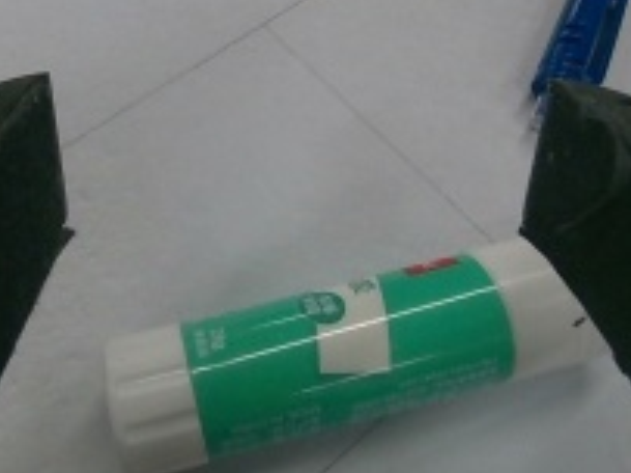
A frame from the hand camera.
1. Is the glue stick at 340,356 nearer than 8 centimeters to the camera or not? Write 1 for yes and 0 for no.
0
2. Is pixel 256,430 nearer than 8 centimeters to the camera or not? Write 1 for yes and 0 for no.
0
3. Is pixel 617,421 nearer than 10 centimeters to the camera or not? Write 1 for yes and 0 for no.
0
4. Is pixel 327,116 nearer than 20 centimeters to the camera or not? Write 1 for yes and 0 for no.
1
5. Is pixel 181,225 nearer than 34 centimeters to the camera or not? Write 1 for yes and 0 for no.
1
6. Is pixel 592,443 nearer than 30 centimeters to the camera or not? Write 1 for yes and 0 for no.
1
